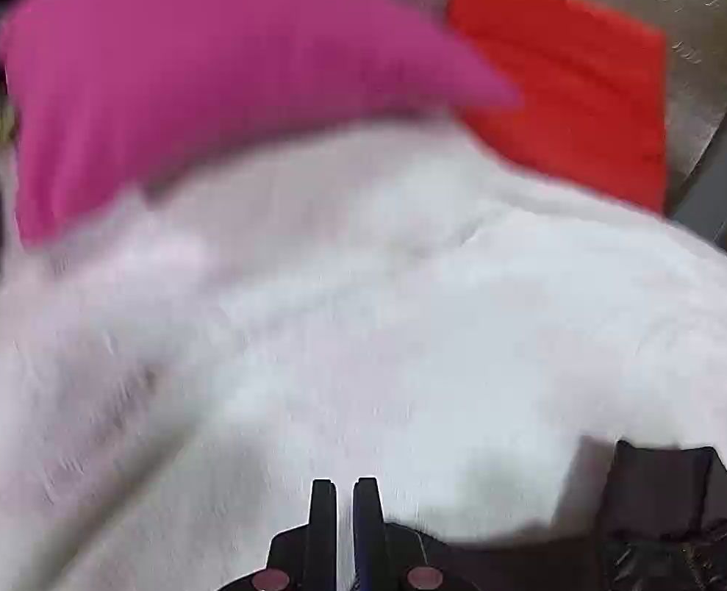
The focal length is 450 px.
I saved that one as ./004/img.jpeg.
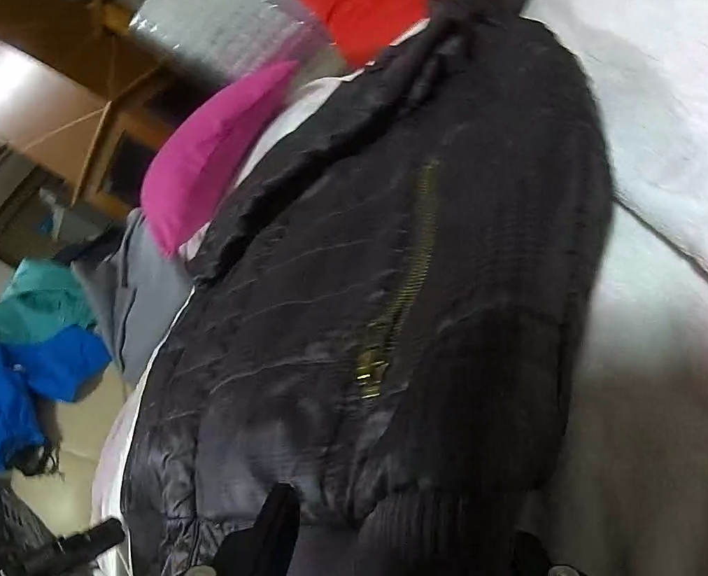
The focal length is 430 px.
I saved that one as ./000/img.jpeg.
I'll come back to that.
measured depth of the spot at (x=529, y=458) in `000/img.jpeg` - 93 mm
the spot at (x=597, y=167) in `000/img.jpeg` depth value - 135 mm
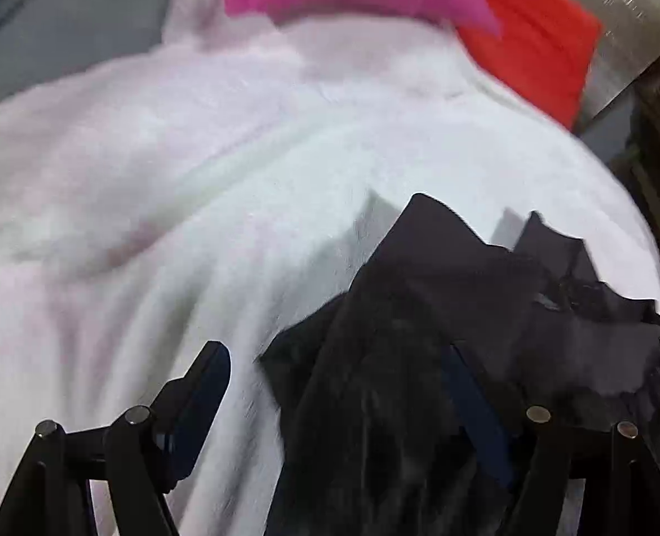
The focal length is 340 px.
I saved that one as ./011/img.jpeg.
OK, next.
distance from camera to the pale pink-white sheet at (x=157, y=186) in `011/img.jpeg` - 218 mm
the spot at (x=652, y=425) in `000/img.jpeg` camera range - 93 mm
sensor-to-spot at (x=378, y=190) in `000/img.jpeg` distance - 263 mm
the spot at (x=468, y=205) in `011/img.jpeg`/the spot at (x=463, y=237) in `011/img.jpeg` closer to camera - the spot at (x=463, y=237) in `011/img.jpeg`
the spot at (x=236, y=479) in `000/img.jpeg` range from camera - 175 mm
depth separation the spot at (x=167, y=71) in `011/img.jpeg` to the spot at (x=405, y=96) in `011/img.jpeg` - 100 mm
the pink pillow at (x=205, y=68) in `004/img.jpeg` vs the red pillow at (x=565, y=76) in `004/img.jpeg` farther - the red pillow
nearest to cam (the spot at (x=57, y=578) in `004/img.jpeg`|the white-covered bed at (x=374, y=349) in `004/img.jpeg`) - the spot at (x=57, y=578) in `004/img.jpeg`
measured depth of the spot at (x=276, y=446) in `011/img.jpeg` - 170 mm
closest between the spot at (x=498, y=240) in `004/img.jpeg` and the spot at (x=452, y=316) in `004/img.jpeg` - the spot at (x=452, y=316) in `004/img.jpeg`
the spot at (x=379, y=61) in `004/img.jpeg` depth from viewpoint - 310 mm
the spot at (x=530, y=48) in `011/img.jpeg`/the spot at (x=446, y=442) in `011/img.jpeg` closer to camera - the spot at (x=446, y=442) in `011/img.jpeg`
